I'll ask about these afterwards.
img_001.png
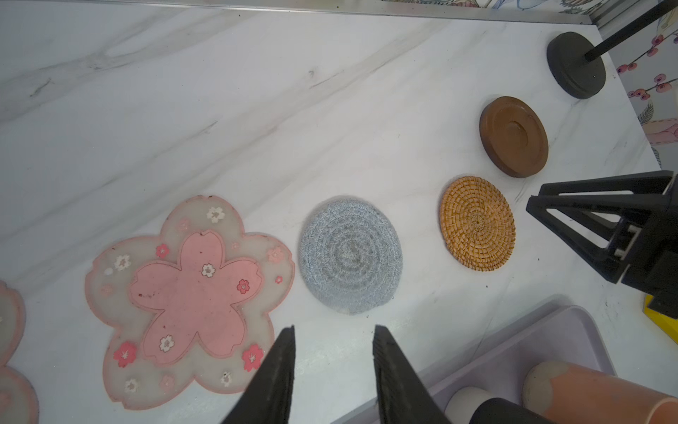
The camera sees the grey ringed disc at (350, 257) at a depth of 23.4cm.
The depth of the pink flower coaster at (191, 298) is 19.5cm.
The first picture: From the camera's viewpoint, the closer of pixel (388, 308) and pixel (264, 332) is pixel (264, 332).
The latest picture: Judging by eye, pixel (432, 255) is 26.5cm from the camera.
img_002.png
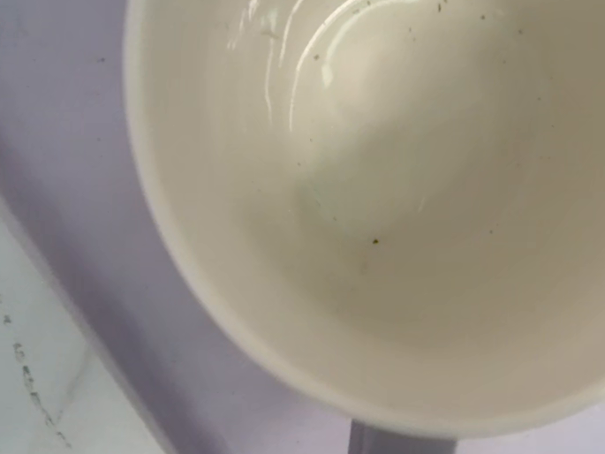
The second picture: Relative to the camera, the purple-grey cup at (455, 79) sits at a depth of 14.6cm.
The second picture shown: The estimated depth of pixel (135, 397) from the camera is 16.6cm.
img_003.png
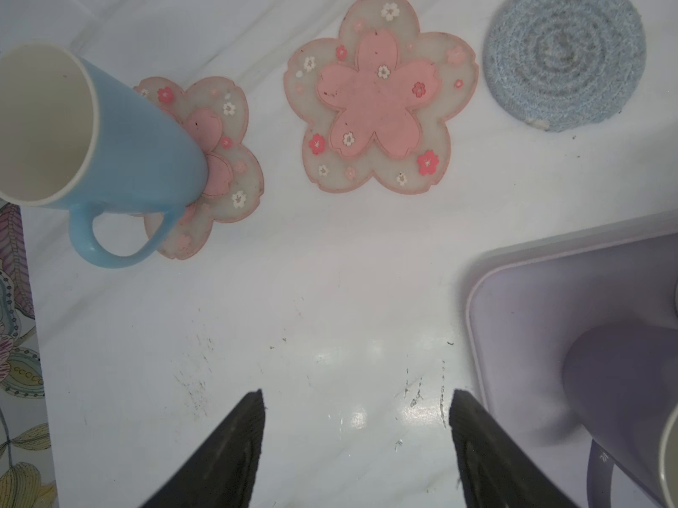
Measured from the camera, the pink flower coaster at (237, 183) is 25.4cm away.
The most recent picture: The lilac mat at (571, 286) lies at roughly 19.8cm from the camera.
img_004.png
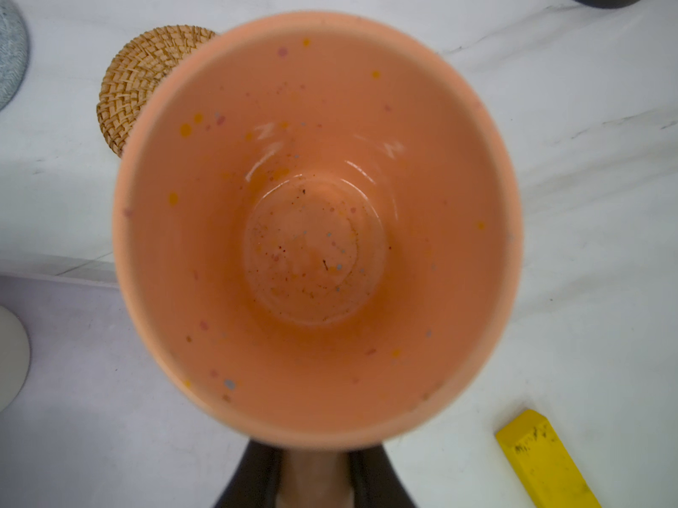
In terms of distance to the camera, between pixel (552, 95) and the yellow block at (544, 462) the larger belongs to pixel (552, 95).
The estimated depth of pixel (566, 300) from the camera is 21.4cm.
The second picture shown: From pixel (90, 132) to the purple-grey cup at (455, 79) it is 9.5cm.
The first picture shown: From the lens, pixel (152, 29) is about 23.2cm away.
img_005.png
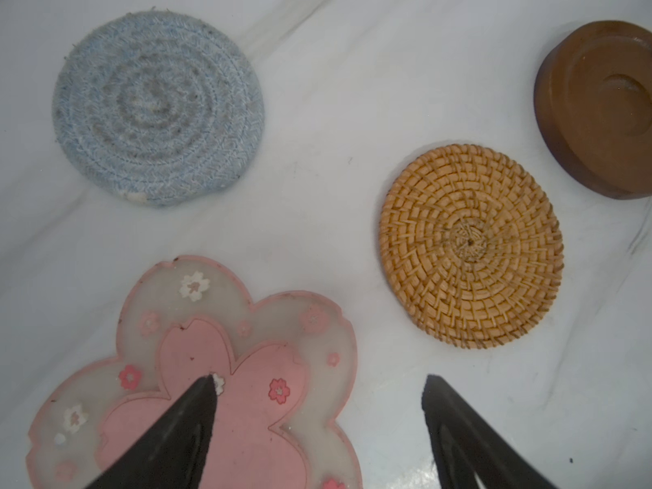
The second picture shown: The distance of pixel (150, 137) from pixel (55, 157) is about 10.0cm.
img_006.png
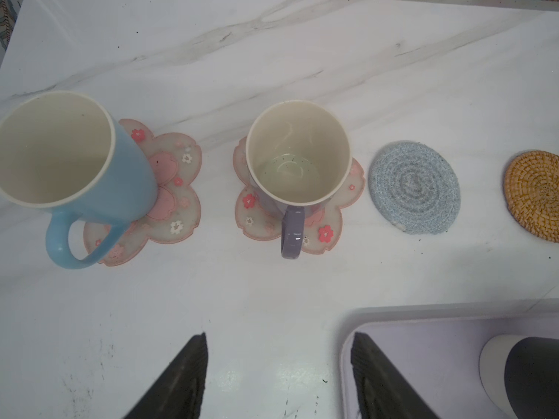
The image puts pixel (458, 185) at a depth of 29.2cm.
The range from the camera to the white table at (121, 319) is 24.6cm.
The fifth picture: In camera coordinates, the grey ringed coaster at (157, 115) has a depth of 14.7cm.
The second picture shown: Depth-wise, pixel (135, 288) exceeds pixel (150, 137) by 9.1cm.
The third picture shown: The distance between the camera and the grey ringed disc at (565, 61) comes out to 19.4cm.
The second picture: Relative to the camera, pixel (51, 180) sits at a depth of 16.9cm.
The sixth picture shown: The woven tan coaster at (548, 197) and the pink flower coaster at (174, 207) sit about 43.5cm from each other.
